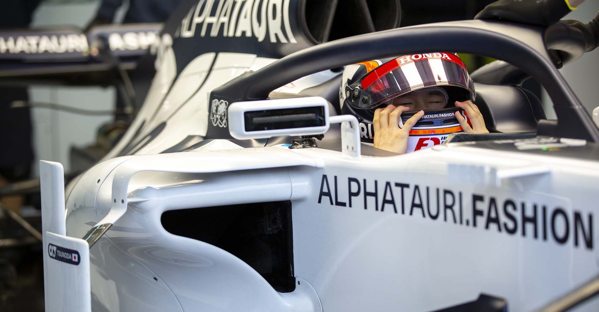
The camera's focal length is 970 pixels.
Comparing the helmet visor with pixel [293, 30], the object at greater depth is pixel [293, 30].
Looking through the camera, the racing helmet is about 2.14 m away.
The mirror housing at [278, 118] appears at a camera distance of 1.82 m.
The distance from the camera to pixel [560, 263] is 1.58 m.
